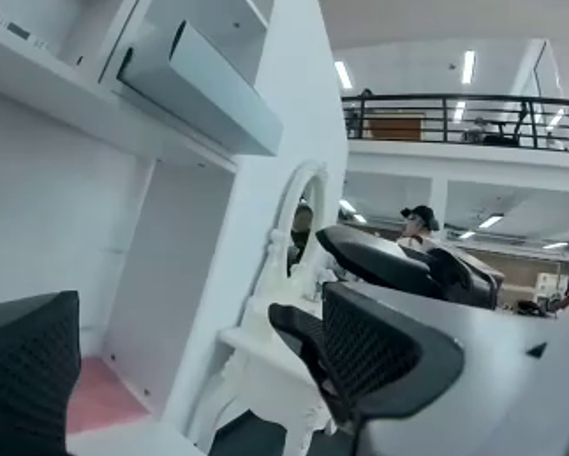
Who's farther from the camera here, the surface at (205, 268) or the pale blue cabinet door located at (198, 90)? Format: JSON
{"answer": "surface at (205, 268)"}
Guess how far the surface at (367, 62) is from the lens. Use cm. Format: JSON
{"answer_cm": 519.9}
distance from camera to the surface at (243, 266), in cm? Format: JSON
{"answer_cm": 110.5}
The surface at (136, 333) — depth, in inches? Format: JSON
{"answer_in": 20.5}
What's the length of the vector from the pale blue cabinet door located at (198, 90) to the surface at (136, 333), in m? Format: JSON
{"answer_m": 0.526}
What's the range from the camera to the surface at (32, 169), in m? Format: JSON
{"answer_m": 0.330}
